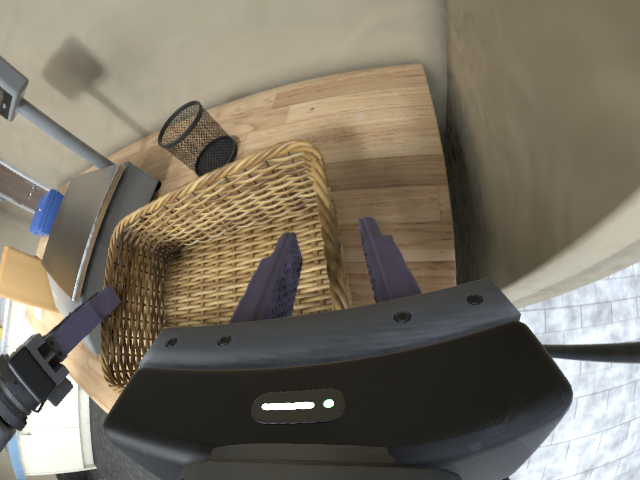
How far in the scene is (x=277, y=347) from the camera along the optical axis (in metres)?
0.066

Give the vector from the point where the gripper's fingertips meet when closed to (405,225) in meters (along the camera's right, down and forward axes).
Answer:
(0.080, -0.015, 0.080)

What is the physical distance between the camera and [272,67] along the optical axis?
383mm

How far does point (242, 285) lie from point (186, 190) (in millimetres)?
123

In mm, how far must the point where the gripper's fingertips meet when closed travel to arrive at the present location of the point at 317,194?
37

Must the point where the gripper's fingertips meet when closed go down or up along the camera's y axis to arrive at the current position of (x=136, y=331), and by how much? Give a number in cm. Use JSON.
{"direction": "down", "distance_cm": 11.6}

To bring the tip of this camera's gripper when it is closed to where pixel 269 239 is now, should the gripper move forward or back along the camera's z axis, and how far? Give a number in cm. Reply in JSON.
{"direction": "forward", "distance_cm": 12.1}

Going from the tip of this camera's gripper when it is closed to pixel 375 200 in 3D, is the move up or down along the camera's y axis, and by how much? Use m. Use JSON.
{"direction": "up", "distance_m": 0.043}

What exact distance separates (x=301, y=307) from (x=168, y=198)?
0.601ft

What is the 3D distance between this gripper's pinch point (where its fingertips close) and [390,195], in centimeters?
12.9

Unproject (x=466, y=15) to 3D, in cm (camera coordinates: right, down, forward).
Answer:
(14.4, -22.1, 17.3)

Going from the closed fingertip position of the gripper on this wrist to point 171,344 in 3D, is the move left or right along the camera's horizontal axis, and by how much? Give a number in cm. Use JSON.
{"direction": "left", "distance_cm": 5.4}

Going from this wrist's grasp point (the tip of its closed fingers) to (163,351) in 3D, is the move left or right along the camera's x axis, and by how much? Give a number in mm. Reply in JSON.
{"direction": "left", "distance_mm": 56}

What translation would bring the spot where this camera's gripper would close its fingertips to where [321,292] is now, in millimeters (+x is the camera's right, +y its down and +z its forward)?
(-5, 51, 80)

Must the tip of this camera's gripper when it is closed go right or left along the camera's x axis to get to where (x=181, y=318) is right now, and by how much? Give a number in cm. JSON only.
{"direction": "left", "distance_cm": 18.8}

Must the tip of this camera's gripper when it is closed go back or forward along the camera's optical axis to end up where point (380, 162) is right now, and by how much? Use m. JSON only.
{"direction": "forward", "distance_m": 0.115}

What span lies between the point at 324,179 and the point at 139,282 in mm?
284

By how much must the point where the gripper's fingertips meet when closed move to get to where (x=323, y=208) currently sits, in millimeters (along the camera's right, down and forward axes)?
(-4, -23, 1)

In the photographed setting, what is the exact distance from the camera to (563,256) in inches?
3.96

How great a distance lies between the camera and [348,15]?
28.2cm
